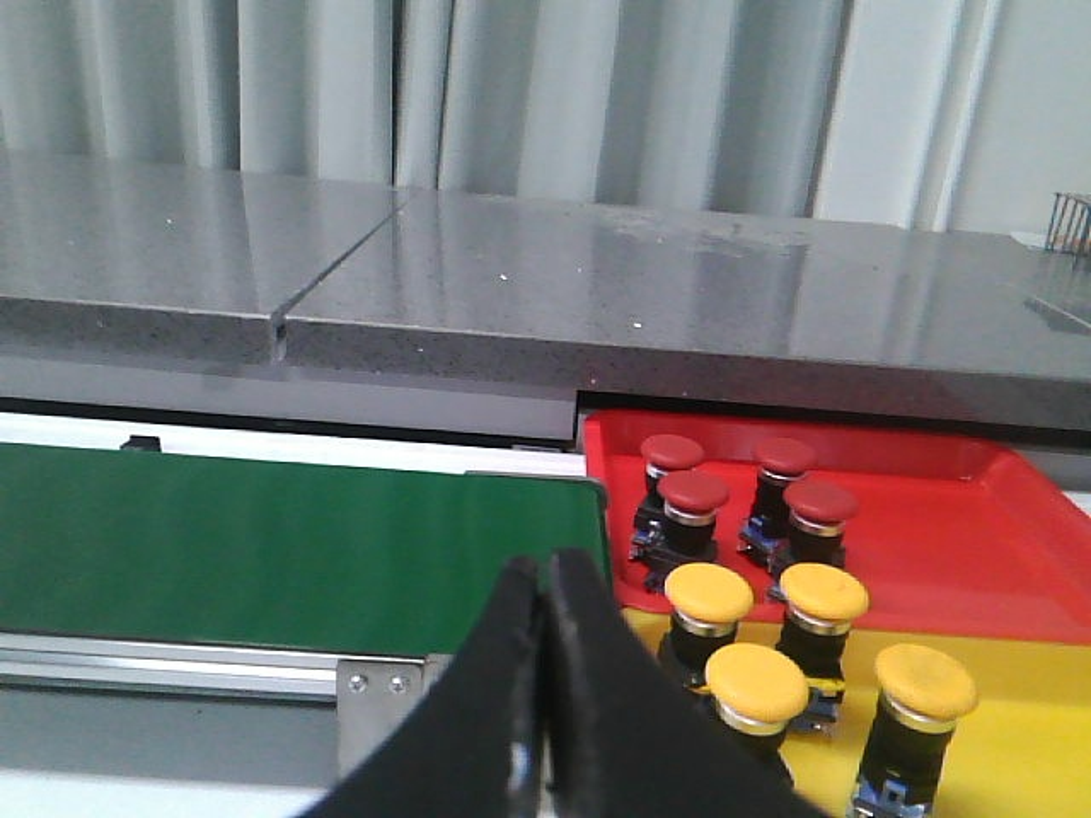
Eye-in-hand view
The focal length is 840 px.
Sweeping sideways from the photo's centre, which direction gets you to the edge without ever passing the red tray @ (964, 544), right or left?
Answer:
left
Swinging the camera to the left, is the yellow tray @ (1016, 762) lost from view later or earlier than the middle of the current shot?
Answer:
earlier
